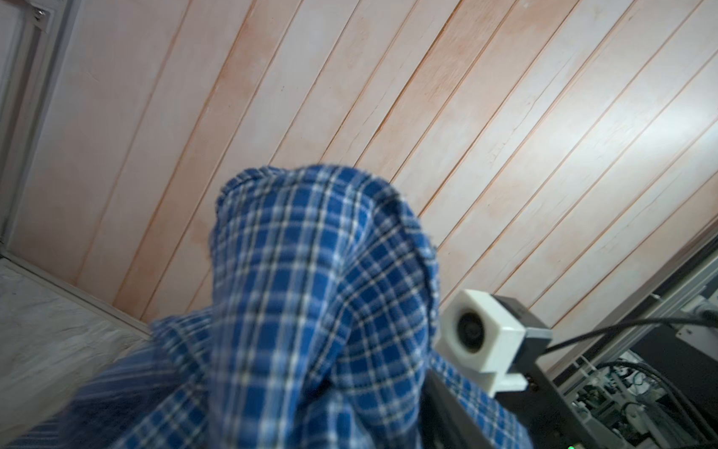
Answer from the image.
[request] Report the depth value at the surface at 237,152. I need it in centimetres. Tell me briefly.
[reply] I'd say 44.7 cm.
[request] depth of the surface at 44,72 relative to the surface at 451,447, how much more
I need it in centimetres. Tell me briefly.
[reply] 30.0 cm behind.
[request] closest to cam between the surface at 108,11 and the surface at 649,72? Tell me briefly.
[reply] The surface at 108,11 is the nearer one.
[request] Estimate how far from the lens the surface at 305,106 is. I need it in centimetres. Tell me briefly.
[reply] Somewhere near 43.4 cm.
[request] Along the viewing direction, how far away is the surface at 418,132? I need it in centimetres. Tell me briefly.
[reply] Close to 46.1 cm.
[request] Report the point-to-point distance between the surface at 305,106 and the surface at 649,72. I need it in centimetres. Tell me briefly.
[reply] About 52.5 cm, straight-line.
[request] how far between the surface at 451,447 and the surface at 44,72
I need it in centimetres. Tell me briefly.
[reply] Close to 60.2 cm.
[request] Length of the straight line joining the surface at 237,152 and the surface at 108,11? I need it in centimetres. Tell me briefly.
[reply] The distance is about 23.7 cm.
